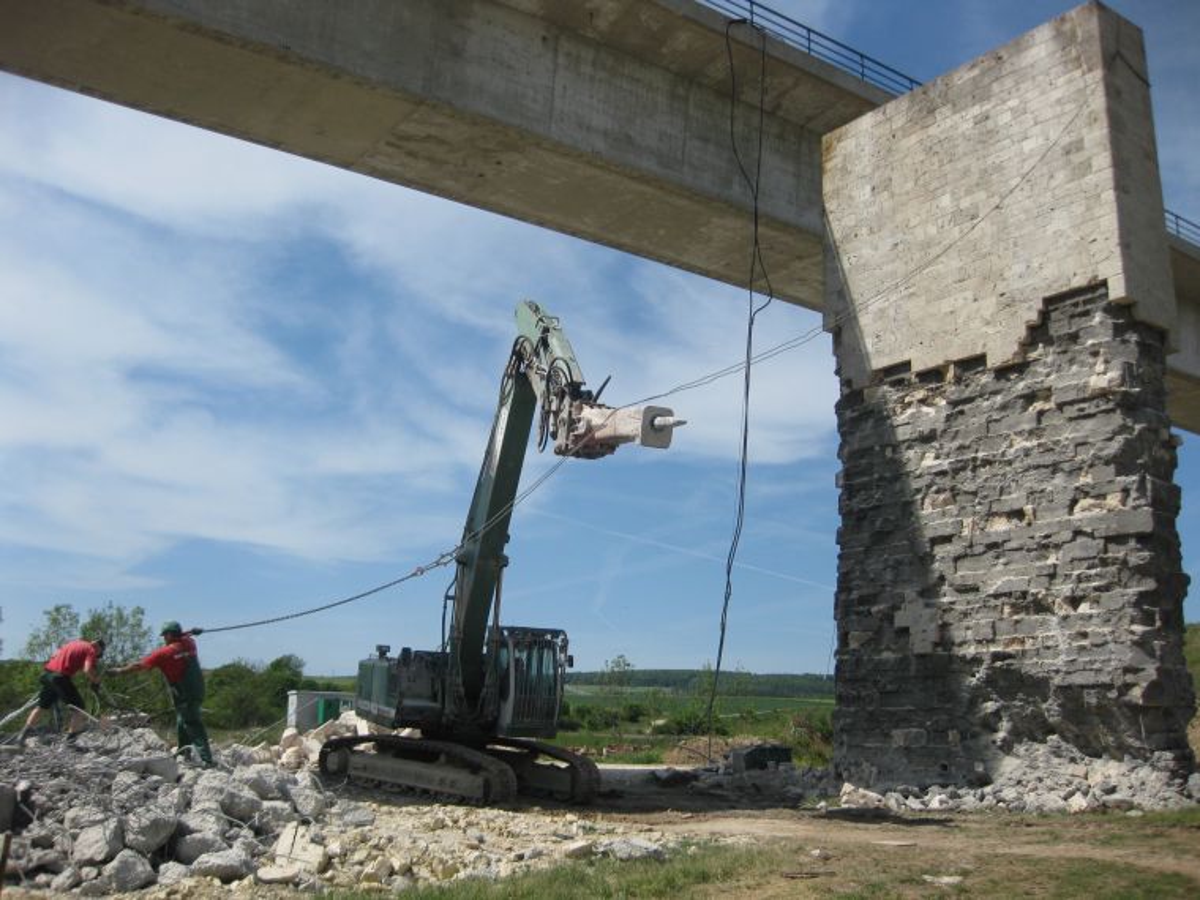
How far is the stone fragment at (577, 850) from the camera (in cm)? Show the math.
Opposite edges: (560, 851), (595, 848)
Real span: about 26.3 cm
Apparent span = sqrt((595 - 560)^2 + (851 - 848)^2) = 35 px
Focal length: about 1080 px
Distance = focal length * real span / apparent span = 1080 * 26.3 / 35 = 811.5 cm
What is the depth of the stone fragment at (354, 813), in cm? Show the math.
Opposite edges: (339, 815), (375, 815)
Real span: about 32.0 cm
Apparent span = 375 - 339 = 36 px
Distance = focal length * real span / apparent span = 1080 * 32.0 / 36 = 960.0 cm
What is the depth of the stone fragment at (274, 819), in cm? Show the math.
Opposite edges: (253, 818), (299, 818)
Real span: about 37.6 cm
Apparent span = 299 - 253 = 46 px
Distance = focal length * real span / apparent span = 1080 * 37.6 / 46 = 882.8 cm
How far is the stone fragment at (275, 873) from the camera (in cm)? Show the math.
Opposite edges: (255, 873), (301, 873)
Real span: about 31.1 cm
Apparent span = 301 - 255 = 46 px
Distance = focal length * real span / apparent span = 1080 * 31.1 / 46 = 730.2 cm
